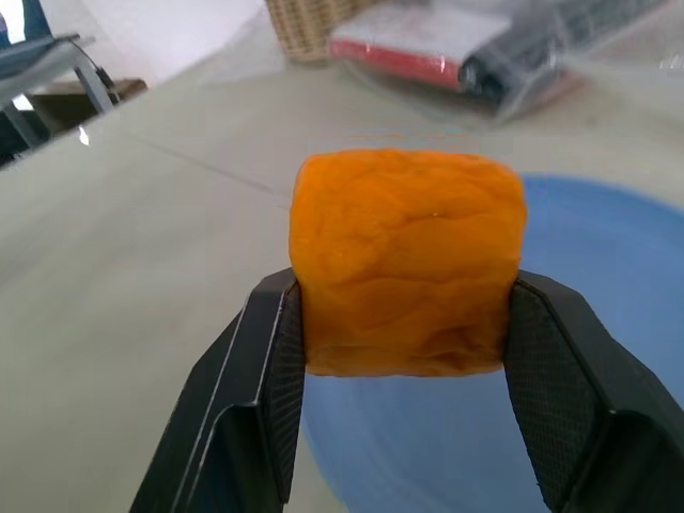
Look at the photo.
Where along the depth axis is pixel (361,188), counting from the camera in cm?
8 centimetres
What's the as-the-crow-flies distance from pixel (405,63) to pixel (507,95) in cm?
9 centimetres
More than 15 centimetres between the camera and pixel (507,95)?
yes
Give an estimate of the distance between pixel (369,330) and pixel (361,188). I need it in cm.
3 centimetres
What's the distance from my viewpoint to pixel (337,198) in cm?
8 centimetres
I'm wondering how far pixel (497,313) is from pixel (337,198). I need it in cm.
4 centimetres
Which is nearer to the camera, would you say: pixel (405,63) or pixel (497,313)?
pixel (497,313)
